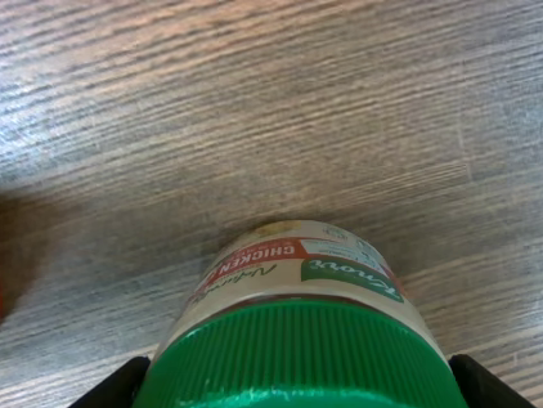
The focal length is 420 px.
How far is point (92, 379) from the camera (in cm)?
14.4
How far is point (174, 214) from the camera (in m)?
0.131
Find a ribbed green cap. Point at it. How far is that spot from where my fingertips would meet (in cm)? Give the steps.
Where the fingertips would meet: at (298, 380), depth ~ 9.5 cm
Ribbed green cap: at (299, 381), depth ~ 5.4 cm
Forward = object depth - fingertip depth = 5.4 - 9.5 = -4.1 cm
Right of the fingertips ~ 0.1 cm
Down from the fingertips ~ -1.5 cm
Straight-line distance = sqrt(forward**2 + right**2 + down**2) = sqrt((-4.1)**2 + 0.1**2 + (-1.5)**2) = 4.4 cm
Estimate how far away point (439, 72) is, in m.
0.125
